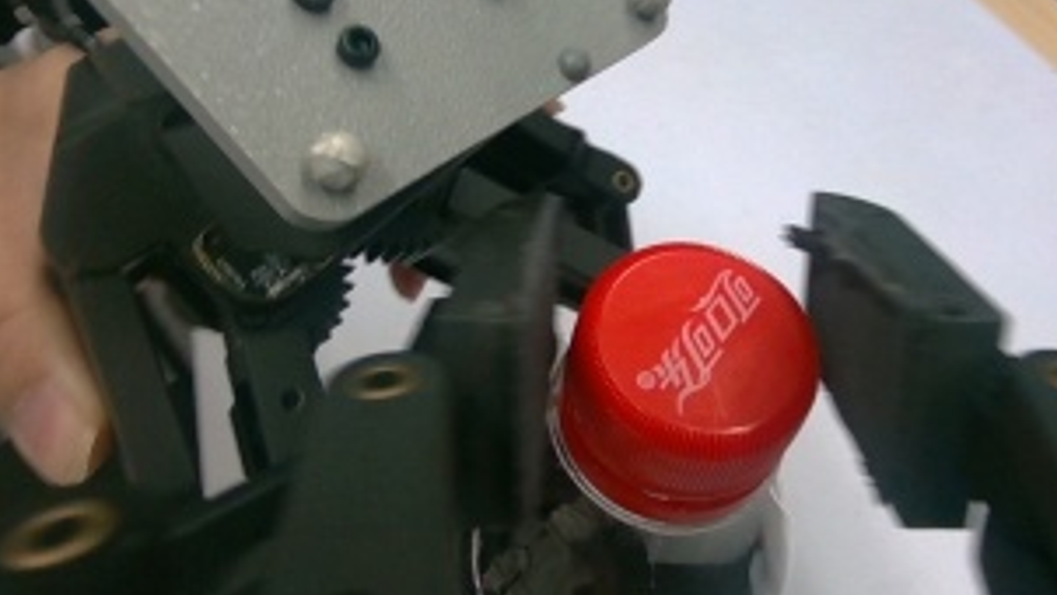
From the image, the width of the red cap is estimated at 1.0 inches.
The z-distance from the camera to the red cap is 3.3 inches.
